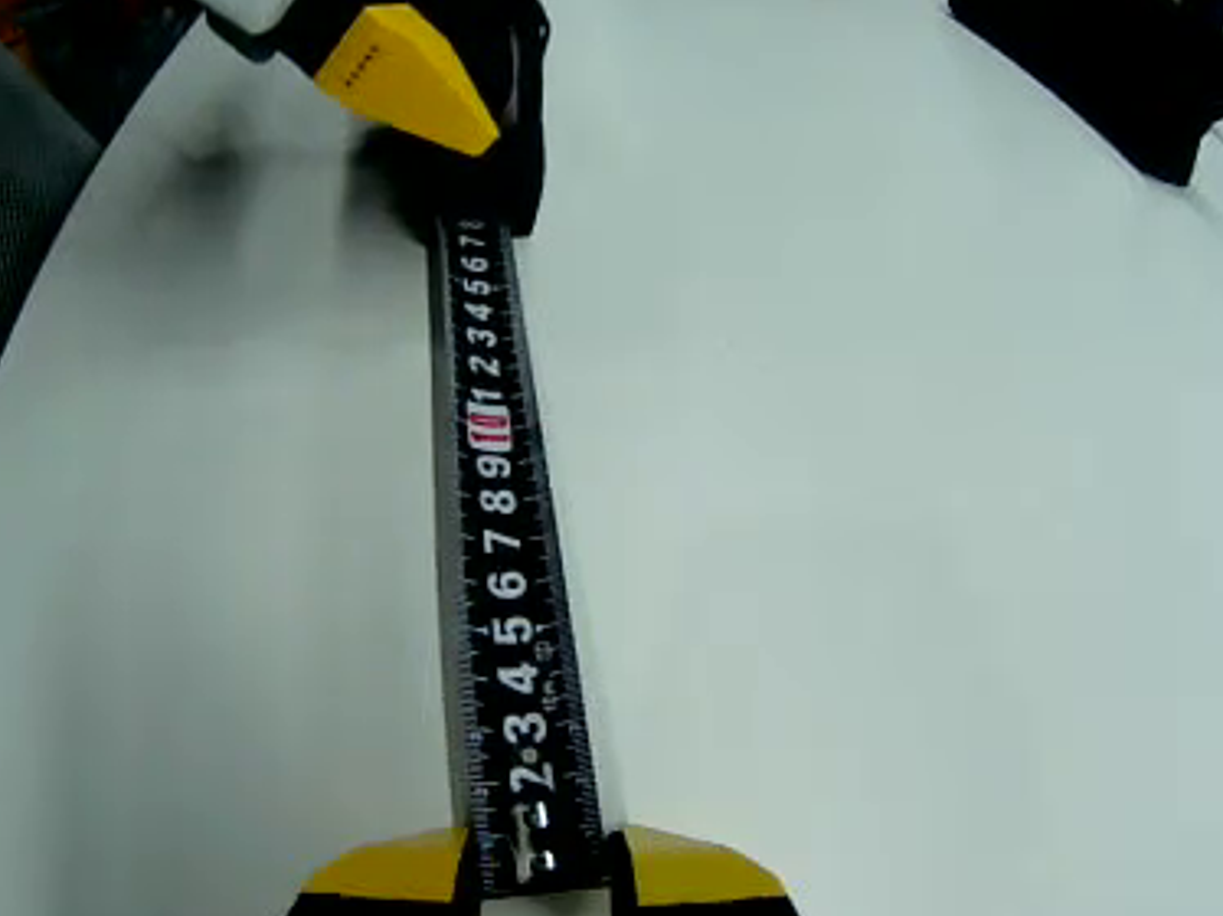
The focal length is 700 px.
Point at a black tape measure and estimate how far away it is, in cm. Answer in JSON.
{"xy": [531, 783], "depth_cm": 11.9}
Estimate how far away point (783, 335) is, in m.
0.187
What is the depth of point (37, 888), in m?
0.115
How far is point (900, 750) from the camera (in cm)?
13.1
